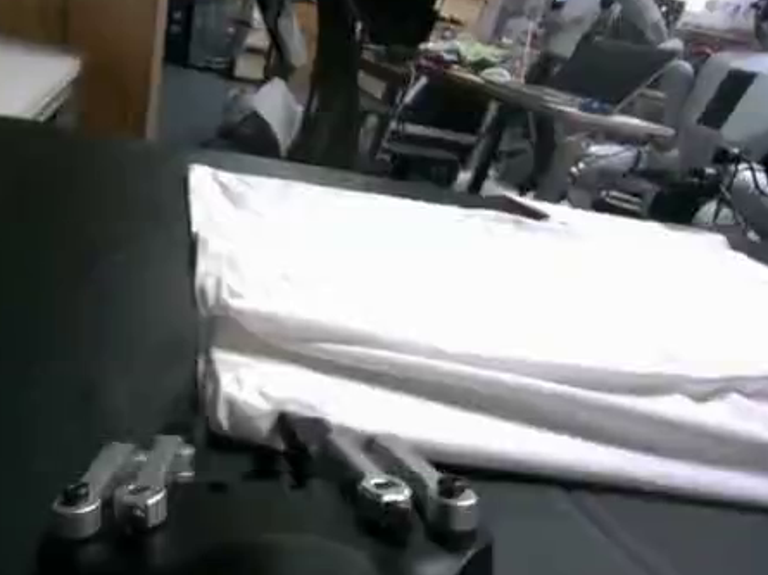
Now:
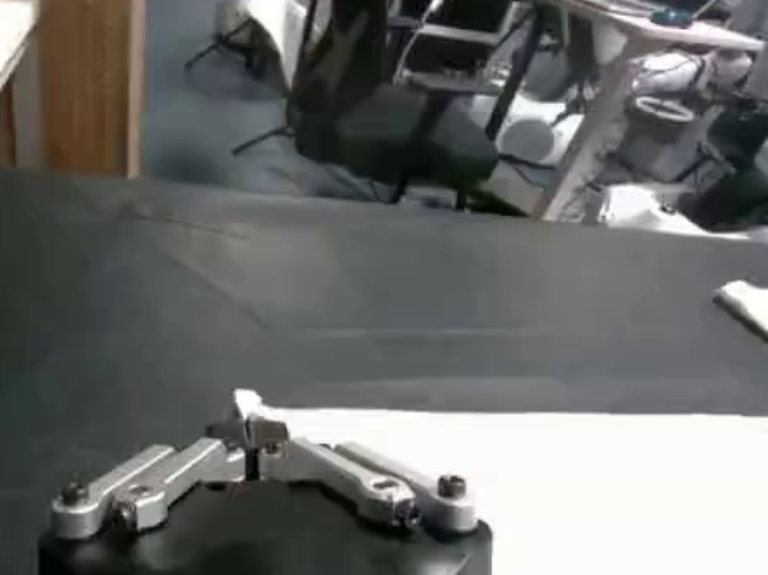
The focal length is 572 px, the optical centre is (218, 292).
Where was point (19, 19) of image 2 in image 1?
[68, 67]
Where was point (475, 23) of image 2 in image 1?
[455, 126]
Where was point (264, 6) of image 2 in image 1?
[266, 101]
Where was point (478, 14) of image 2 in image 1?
[459, 120]
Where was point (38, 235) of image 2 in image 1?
[89, 154]
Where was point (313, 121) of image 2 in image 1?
hidden
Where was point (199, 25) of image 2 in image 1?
[209, 120]
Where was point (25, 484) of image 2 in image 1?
[86, 228]
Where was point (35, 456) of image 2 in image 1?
[91, 222]
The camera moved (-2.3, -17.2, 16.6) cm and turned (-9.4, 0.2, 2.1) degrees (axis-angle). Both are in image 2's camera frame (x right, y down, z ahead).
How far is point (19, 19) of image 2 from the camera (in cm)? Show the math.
Match in image 1: (68, 67)
Lens distortion: small
Without the rotation = (68, 67) rotated by (9.4, -0.2, -2.1) degrees = (43, -44)
Disparity in y = -44 - 19 = -63 px
Pixels from centre = -44 - 292 = -336 px
Depth = (focal length * move down - pixels from centre * move ahead) / disparity = (572 * (-17.2) - (-336) * 16.6) / (-63) = (-9838.4 - (-5577.6)) / (-63) = -4260.8 / (-63) = 67.6 cm
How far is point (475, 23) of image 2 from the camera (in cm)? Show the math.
Match in image 1: (455, 126)
Lens distortion: small
Without the rotation = (455, 126) rotated by (9.4, -0.2, -2.1) degrees = (460, 9)
Disparity in x = 460 - 475 = -15 px
Pixels from centre = 460 - 218 = 242 px
Depth = (focal length * move right - pixels from centre * move ahead) / disparity = (572 * (-2.3) - 242 * 16.6) / (-15) = (-1315.6 - 4017.2) / (-15) = -5332.8 / (-15) = 355.5 cm
